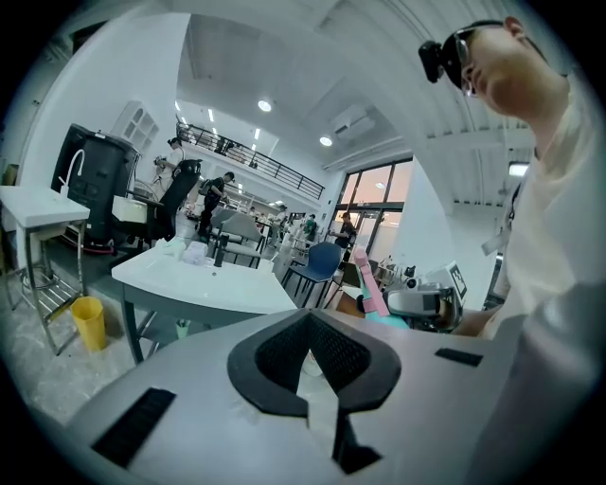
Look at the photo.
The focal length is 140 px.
What's the depth to the point at column 364, row 153?
1) 9.74 m
2) 4.91 m
-> 2
What's the depth to the point at column 317, row 147?
1) 6.27 m
2) 9.77 m
-> 1
What's the depth to the point at column 212, row 167?
1) 4.84 m
2) 7.12 m
-> 1
What's the depth to the point at column 346, row 170?
1) 4.33 m
2) 3.07 m
3) 6.12 m
4) 8.64 m
-> 3
